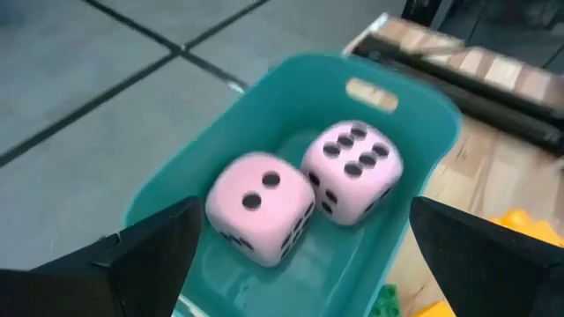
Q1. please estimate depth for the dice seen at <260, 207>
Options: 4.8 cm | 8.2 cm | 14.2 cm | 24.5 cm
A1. 24.5 cm

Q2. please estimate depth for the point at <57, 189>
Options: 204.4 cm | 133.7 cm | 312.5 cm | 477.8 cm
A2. 133.7 cm

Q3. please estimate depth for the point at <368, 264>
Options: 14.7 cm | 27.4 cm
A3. 27.4 cm

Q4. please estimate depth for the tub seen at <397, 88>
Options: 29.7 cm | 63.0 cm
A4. 29.7 cm

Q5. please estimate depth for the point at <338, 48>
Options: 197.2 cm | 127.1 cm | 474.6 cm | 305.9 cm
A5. 197.2 cm

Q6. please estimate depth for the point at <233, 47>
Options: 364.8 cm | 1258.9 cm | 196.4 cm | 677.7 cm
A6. 196.4 cm

